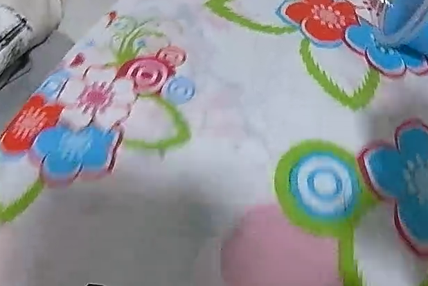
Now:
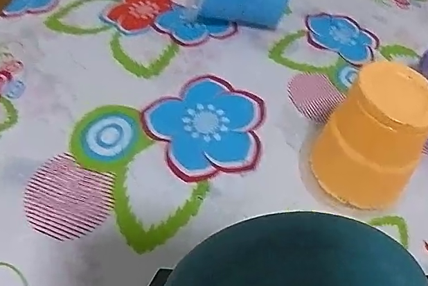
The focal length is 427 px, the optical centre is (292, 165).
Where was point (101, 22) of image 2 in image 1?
[281, 21]
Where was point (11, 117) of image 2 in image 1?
[180, 132]
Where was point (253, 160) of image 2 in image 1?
out of view
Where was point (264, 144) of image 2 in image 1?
out of view
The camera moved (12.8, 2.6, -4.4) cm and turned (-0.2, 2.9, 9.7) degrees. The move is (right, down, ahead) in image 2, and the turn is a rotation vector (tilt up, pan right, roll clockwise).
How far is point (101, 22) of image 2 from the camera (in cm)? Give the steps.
Same point in image 1: (281, 21)
Lens distortion: too large to triangulate
Depth by eye ≈ 33.1 cm
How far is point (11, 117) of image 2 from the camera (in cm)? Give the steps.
Same point in image 1: (180, 132)
Lens distortion: too large to triangulate
Depth by eye ≈ 24.9 cm
